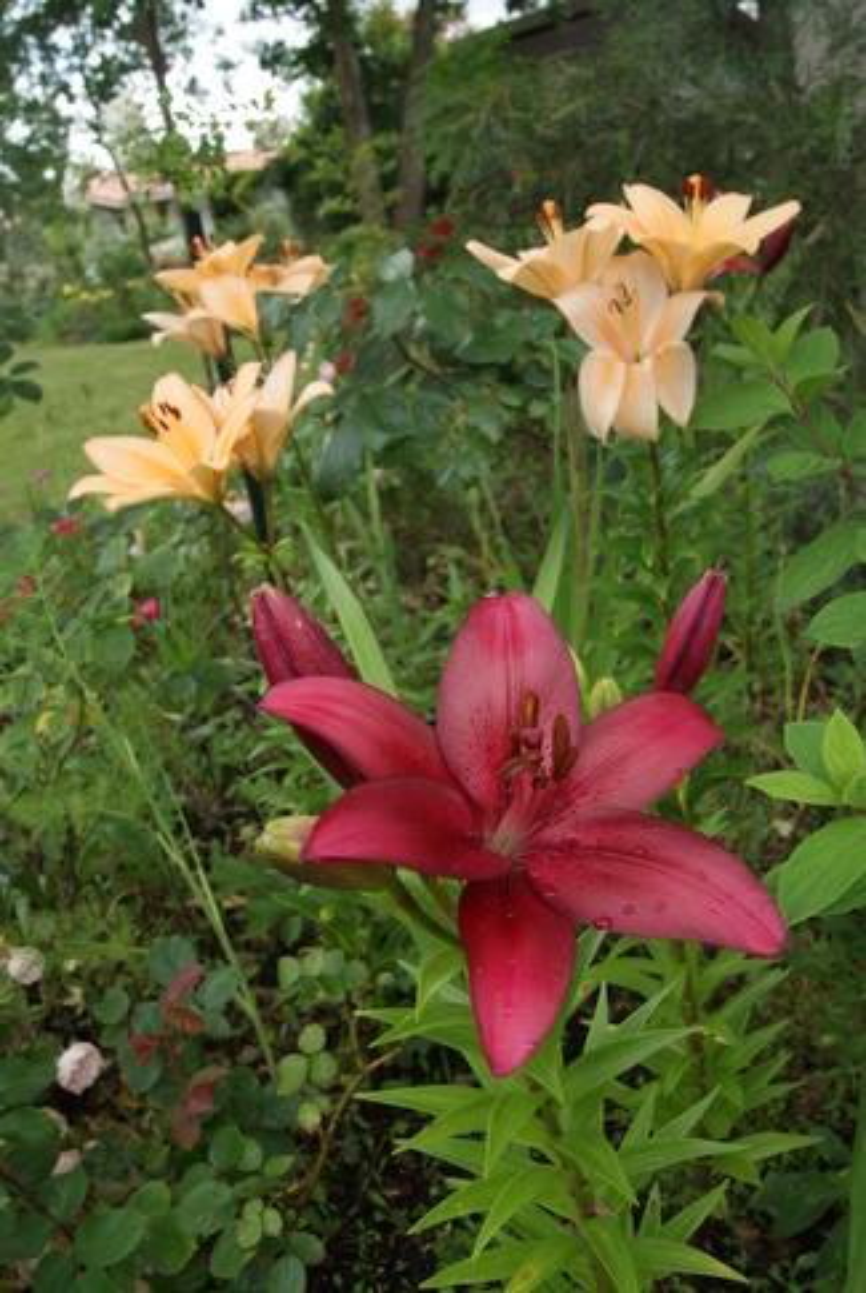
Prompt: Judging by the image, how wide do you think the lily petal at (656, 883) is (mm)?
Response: 37

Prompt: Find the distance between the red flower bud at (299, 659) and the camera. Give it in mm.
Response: 593

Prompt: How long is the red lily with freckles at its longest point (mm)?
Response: 183

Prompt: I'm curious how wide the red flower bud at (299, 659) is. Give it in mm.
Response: 27

